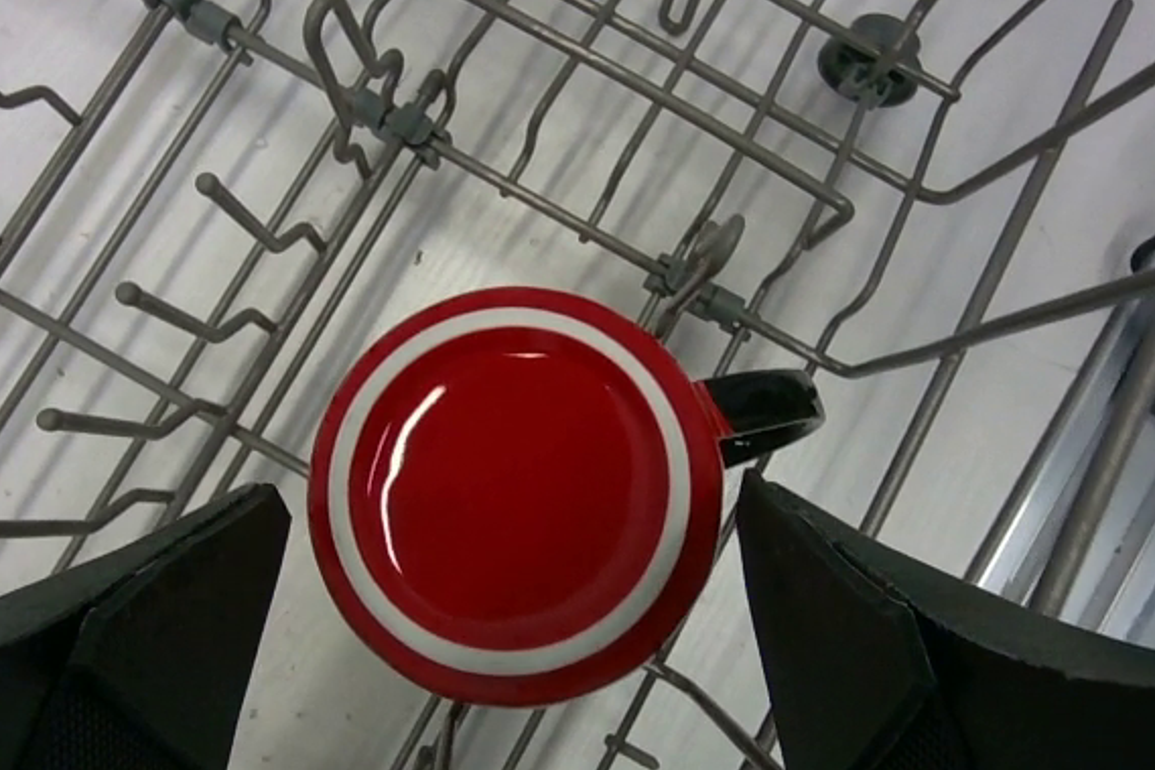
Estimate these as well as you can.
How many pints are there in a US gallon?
Eight pints

Would the red mug located at (512, 490) make it through a 5.8 cm-wide passage? Answer yes or no.
No

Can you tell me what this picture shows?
A red mug with a white ring and a black handle sits on a gray wire rack, with dark gripper fingers on either side of it.

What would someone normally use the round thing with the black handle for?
It is normally used for drinking hot beverages such as coffee or tea.

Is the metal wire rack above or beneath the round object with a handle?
Beneath

